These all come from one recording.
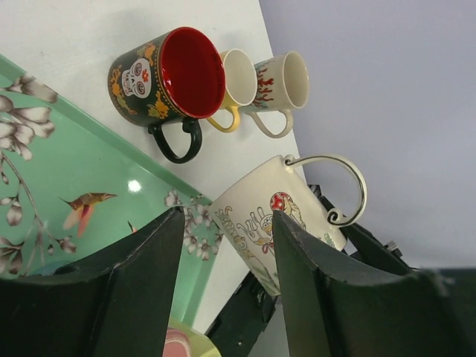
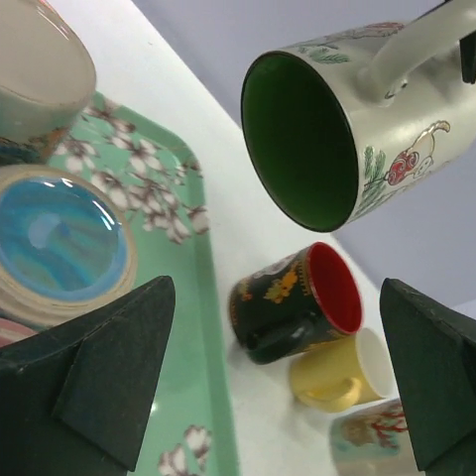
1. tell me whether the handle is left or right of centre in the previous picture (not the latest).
right
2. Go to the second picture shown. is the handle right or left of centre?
right
